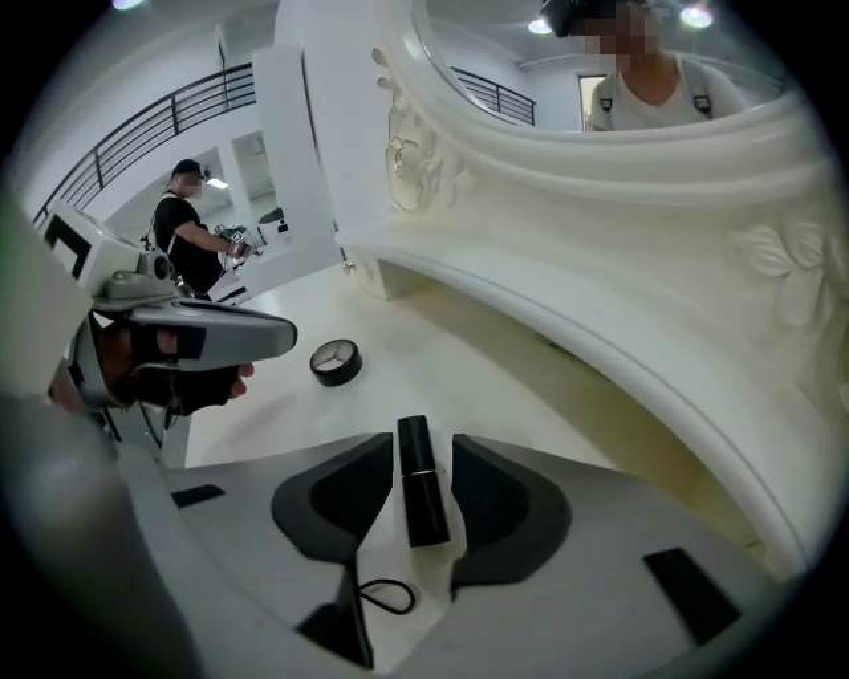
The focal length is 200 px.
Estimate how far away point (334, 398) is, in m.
0.166
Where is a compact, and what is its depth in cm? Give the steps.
Pixel: (334, 361)
Opposite edges: (316, 377), (357, 346)
Size in pixels = sqrt((357 - 316)^2 + (377 - 346)^2) = 51 px
Real size ≈ 4.8 cm
Distance = focal length * real size / size in pixels = 200 * 4.8 / 51 = 18.8 cm
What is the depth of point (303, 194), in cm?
85.1
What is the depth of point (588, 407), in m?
0.129
